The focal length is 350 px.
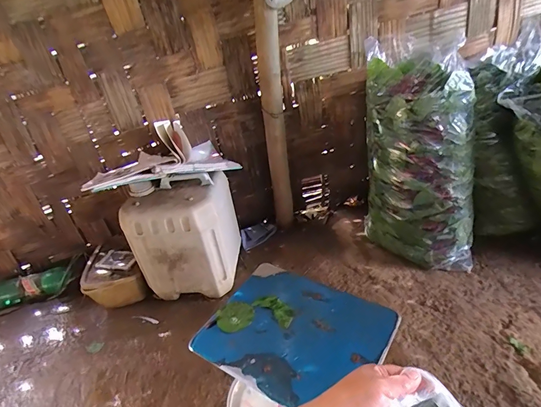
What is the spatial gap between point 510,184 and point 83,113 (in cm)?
129.6

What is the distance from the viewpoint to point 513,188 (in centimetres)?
107.4

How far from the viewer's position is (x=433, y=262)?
3.409ft

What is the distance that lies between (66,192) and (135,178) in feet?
1.209

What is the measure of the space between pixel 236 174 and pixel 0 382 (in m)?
0.875

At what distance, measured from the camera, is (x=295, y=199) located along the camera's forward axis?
1.324 meters

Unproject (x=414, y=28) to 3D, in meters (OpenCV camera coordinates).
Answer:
(0.426, -0.516, 1.036)

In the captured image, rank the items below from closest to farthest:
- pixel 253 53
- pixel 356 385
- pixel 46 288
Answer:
pixel 356 385
pixel 253 53
pixel 46 288

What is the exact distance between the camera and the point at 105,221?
1.229 m

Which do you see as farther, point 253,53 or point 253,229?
point 253,229

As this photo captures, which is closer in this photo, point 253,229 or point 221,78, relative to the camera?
point 221,78

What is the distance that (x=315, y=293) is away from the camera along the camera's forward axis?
67.0 cm

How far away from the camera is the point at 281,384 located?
532 mm

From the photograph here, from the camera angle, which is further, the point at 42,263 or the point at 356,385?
the point at 42,263

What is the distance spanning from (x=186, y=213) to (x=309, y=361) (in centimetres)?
48.8

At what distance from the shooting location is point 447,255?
1034 mm

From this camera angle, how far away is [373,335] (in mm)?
572

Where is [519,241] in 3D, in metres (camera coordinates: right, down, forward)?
(0.803, 0.121, 1.125)

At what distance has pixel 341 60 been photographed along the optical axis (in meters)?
1.053

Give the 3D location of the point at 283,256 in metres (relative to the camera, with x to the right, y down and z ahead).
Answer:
(0.042, 0.175, 1.147)

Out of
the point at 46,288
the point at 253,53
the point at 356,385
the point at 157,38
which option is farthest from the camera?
the point at 46,288

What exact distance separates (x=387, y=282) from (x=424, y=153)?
1.273 ft

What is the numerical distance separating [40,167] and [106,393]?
0.677 metres
